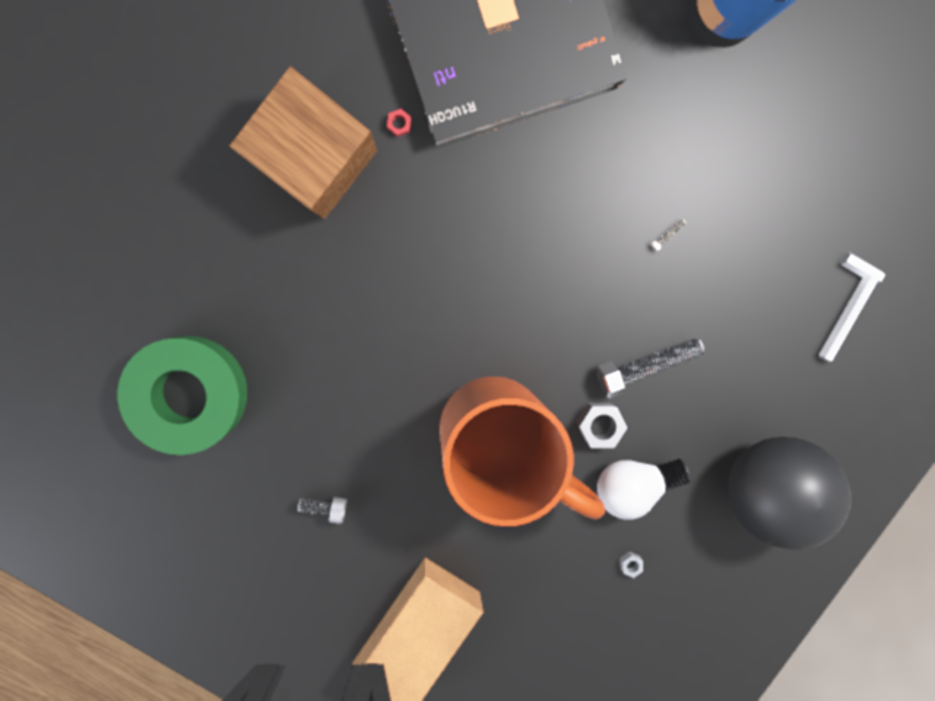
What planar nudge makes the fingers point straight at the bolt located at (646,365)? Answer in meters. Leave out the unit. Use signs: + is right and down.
+0.136, -0.014
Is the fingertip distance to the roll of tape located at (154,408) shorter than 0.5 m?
yes
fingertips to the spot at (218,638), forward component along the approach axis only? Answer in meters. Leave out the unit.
0.267
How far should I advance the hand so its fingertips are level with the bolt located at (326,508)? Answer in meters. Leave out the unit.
0.267
